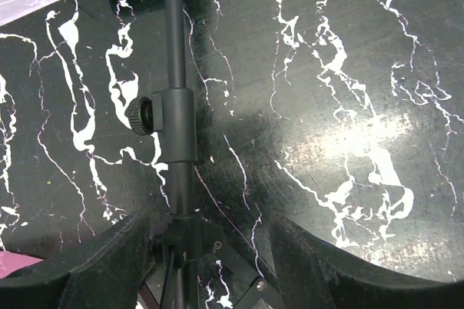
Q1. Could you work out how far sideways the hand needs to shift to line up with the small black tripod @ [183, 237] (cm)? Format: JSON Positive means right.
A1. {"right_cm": -1.3}

